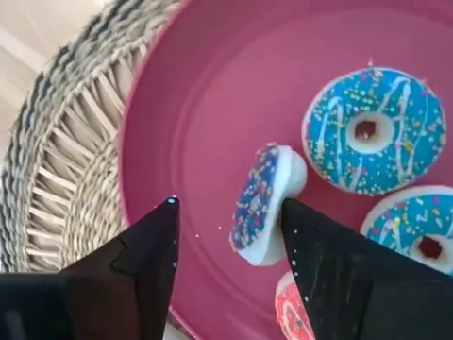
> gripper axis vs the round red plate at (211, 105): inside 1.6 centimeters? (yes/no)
no
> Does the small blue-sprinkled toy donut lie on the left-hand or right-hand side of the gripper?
right
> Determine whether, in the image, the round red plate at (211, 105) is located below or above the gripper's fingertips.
above
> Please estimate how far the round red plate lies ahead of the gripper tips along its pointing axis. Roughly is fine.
about 6 centimeters
